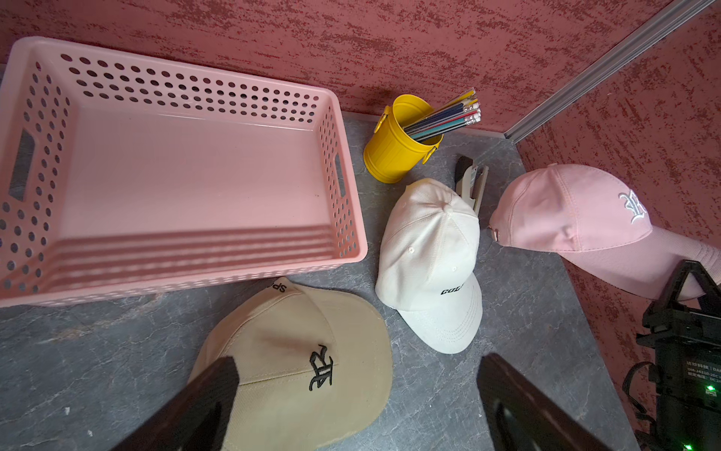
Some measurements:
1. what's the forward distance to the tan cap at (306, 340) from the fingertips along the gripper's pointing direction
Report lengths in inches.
About 5.4 in.
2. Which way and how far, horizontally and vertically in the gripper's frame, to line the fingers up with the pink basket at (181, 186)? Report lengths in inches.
It's 9.2 in to the left and 0.9 in down.
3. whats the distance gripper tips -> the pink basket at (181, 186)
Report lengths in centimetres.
Looks like 34.9 cm.
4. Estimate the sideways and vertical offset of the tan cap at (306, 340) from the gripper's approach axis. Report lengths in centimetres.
Aligning the claw with the tan cap at (306, 340) in the gripper's frame takes 5.7 cm to the left and 15.0 cm down.
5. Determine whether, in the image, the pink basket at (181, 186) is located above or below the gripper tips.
The pink basket at (181, 186) appears above the gripper tips in the image.
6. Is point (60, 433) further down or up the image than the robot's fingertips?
In the image, point (60, 433) appears further down.
